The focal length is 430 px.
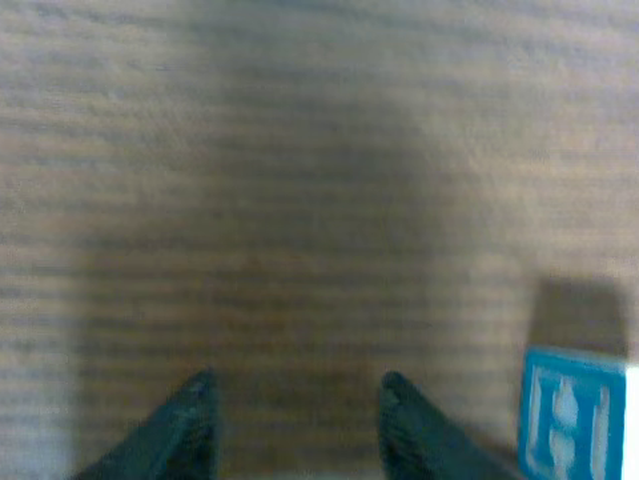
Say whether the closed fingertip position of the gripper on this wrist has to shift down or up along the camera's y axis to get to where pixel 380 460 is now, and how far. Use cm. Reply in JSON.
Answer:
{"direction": "down", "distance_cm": 1.9}

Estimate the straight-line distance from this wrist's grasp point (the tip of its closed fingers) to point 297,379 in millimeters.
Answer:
8

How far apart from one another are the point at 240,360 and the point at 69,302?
41 mm

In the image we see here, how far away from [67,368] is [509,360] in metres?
0.107

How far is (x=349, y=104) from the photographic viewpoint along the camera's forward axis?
0.112m

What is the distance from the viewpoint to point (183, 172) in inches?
4.04

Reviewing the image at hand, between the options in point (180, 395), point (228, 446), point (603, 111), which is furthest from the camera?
point (603, 111)

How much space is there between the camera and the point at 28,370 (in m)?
0.092

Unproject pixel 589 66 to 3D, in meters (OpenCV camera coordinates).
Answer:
(0.077, -0.050, 0.127)

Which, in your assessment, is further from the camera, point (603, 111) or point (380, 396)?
point (603, 111)

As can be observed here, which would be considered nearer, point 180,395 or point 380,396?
point 180,395

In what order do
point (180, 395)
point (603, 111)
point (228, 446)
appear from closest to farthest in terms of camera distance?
point (180, 395), point (228, 446), point (603, 111)

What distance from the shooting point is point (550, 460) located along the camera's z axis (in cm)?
10.0

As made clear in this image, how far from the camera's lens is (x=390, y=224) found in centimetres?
11.1

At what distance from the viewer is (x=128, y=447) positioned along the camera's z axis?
60 mm

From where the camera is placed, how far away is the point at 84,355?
9.4 centimetres

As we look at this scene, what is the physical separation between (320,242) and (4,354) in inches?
2.98

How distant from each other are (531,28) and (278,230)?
93mm

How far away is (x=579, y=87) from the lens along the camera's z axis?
0.413ft

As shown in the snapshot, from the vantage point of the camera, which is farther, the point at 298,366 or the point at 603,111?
the point at 603,111

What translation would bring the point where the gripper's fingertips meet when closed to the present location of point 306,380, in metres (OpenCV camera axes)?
(0.003, 0.000, 0.008)

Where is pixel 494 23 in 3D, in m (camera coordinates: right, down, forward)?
(0.049, -0.061, 0.123)

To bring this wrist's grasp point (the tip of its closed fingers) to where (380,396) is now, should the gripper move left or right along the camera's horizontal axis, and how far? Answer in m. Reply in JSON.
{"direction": "right", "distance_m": 0.020}

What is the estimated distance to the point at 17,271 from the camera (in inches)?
3.68

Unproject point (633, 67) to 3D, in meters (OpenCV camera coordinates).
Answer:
(0.091, -0.050, 0.130)

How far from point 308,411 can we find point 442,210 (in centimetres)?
6.1
